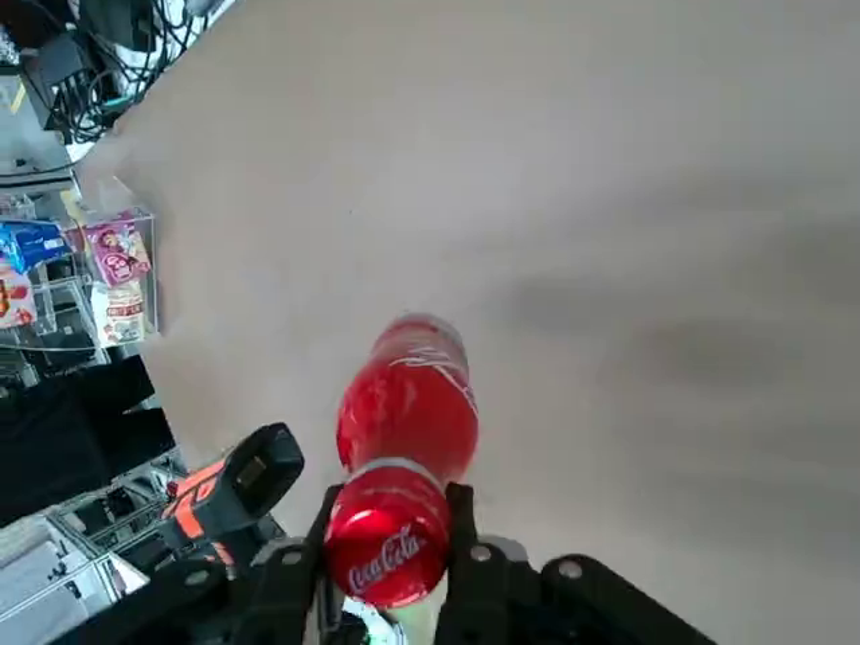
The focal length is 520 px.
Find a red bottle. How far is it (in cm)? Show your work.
Position in the image: (407, 419)
Edge pixels: (338, 444), (462, 475)
Size in pixels = √((462 - 338)² + (475 - 444)²) = 128 px
Actual size ≈ 4.4 cm
Depth = focal length · actual size / size in pixels = 520 · 4.4 / 128 = 17.9 cm
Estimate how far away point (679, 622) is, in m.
0.086
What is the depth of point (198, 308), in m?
1.017
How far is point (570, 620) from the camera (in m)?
0.094
